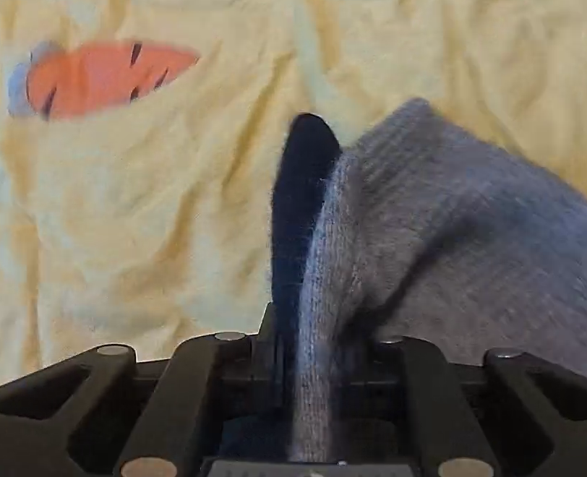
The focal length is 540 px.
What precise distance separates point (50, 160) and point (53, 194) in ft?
0.057

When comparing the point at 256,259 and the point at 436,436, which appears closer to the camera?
the point at 436,436

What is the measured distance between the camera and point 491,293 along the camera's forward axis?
14.5 centimetres

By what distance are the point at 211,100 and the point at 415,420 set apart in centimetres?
17.5

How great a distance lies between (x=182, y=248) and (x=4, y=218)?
0.083 m

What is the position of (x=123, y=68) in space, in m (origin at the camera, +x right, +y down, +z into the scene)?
(-0.079, -0.077, 0.230)

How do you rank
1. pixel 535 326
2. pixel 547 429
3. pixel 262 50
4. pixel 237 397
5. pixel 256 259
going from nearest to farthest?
pixel 547 429 < pixel 237 397 < pixel 535 326 < pixel 256 259 < pixel 262 50

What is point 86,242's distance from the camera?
195 mm

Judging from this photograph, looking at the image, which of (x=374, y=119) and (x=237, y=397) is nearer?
(x=237, y=397)

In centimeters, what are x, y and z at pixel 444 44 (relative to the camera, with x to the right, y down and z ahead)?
(6.7, -8.5, 22.0)

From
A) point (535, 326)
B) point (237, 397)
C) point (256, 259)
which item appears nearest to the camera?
point (237, 397)

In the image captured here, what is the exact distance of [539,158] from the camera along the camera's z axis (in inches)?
7.67

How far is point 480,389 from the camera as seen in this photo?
0.085m

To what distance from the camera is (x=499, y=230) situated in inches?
5.91

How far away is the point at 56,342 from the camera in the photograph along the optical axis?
7.09 inches

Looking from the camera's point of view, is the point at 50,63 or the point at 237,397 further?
the point at 50,63

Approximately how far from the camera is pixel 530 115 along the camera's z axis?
0.667ft

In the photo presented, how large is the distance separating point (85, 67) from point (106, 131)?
44mm

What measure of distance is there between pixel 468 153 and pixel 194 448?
0.417 feet

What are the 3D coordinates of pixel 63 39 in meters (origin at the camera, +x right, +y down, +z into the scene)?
(-0.118, -0.099, 0.242)

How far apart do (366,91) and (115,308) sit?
130 mm

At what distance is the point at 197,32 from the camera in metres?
0.235

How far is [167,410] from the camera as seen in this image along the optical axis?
0.073 meters
